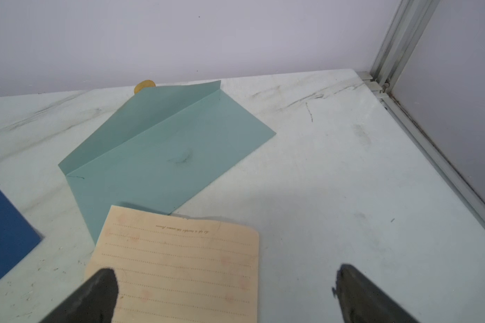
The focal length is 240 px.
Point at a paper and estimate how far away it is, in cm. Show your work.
Pixel: (179, 133)
Opposite edges: (79, 209), (228, 96)
Span in pixels = √((228 - 79)² + (209 - 96)²) = 187 px
Physical span ≈ 22.2 cm
Distance = focal length · physical span / span in pixels = 240 · 22.2 / 187 = 28.5 cm
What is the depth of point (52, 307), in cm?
18.1
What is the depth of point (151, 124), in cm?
30.1
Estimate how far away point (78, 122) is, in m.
0.32
